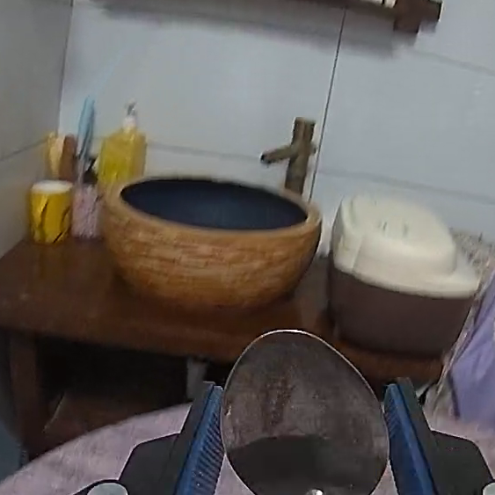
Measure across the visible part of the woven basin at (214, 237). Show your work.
True span ≈ 34.9 cm
Edges: (99, 228), (311, 260)
Span in the image = √((311 - 99)² + (260 - 228)²) = 214 px
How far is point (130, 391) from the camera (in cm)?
102.3
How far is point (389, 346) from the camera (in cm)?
80.7
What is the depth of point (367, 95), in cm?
113.4
